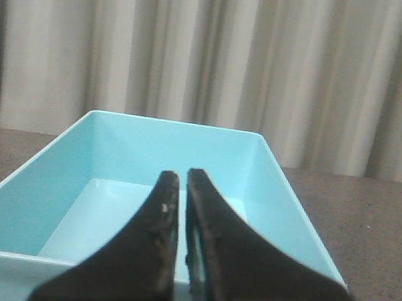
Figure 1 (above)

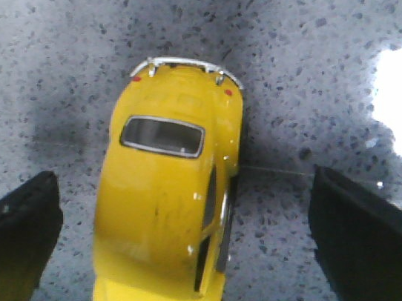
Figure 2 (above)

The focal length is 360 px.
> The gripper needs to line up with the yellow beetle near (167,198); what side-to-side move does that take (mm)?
Should be 4 mm to the left.
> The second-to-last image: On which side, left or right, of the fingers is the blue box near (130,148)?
Confirmed: left.
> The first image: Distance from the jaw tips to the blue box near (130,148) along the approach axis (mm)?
That'd be 359 mm.
